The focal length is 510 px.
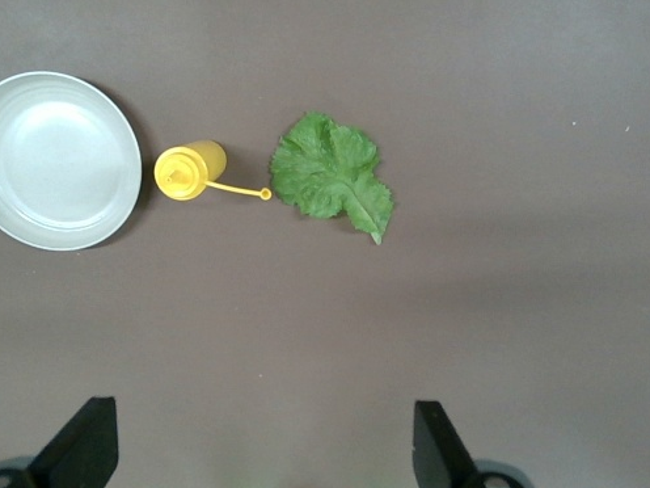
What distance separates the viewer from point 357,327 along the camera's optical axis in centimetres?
64.7

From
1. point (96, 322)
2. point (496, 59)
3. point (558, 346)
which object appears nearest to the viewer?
point (496, 59)

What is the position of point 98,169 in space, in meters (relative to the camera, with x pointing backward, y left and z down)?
(-0.569, 0.260, -0.085)

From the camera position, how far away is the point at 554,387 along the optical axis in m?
0.689

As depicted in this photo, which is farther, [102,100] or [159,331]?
[159,331]

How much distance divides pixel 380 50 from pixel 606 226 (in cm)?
35.0

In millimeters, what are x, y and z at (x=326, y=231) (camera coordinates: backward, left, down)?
(-611, -2, -15)

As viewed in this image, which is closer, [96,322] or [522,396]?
[96,322]

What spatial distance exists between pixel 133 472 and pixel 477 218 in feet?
1.855

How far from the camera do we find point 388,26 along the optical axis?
552 millimetres

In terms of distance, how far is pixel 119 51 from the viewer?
54.0 cm

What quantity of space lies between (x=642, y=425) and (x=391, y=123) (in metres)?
0.542

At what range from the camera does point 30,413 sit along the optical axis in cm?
65.2

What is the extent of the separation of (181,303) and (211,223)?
0.110 m

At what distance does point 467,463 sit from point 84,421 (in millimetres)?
96

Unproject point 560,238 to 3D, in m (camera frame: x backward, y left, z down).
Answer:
(-0.632, -0.288, -0.008)

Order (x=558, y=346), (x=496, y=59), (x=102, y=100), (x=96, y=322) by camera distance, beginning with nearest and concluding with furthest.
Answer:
(x=102, y=100) < (x=496, y=59) < (x=96, y=322) < (x=558, y=346)

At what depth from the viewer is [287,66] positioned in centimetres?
55.6

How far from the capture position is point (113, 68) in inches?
21.45

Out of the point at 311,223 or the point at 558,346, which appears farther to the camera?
the point at 558,346

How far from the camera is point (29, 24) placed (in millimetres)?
527

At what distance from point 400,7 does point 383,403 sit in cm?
48.6

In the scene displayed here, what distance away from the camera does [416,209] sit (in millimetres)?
610
